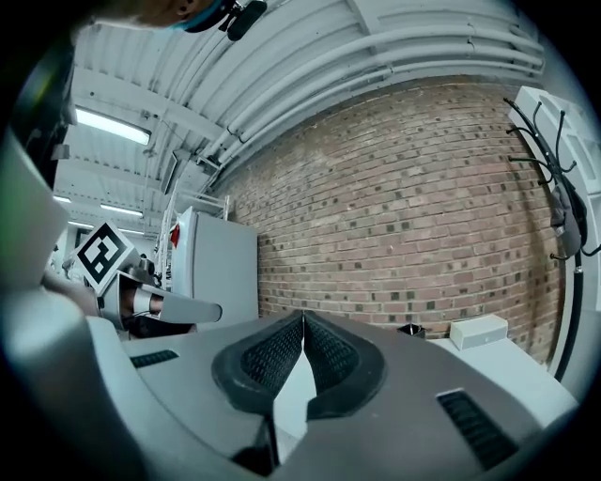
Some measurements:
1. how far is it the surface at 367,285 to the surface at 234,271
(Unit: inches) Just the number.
33.6
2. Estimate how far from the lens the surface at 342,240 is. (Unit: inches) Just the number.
32.4
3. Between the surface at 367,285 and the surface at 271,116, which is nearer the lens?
surface at 367,285
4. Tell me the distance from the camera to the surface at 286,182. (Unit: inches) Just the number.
44.9
